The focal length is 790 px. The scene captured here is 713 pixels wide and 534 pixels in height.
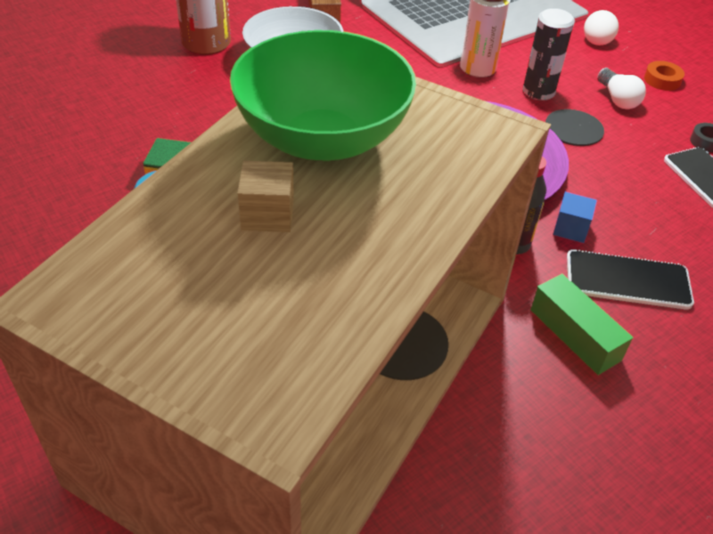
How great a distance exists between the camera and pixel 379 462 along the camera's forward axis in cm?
78.2

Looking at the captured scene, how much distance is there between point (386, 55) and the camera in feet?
2.437

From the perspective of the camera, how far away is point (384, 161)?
718 millimetres

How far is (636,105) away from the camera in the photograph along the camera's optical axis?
1227 millimetres

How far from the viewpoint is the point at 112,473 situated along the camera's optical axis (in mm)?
651

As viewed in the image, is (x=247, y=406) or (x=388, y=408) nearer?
(x=247, y=406)

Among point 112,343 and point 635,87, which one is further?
point 635,87

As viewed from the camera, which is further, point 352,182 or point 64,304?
point 352,182

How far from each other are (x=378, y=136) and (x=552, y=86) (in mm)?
656

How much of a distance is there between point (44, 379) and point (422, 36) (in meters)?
0.962

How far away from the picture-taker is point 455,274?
954mm

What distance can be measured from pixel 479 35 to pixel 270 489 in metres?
0.923

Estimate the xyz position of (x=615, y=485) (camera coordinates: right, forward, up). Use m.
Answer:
(0.260, 0.788, -0.219)

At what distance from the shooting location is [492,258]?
905 millimetres

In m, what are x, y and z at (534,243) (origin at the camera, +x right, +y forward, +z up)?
(0.232, 1.026, 0.031)

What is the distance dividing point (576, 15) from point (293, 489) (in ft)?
3.899

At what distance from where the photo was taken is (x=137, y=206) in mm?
663
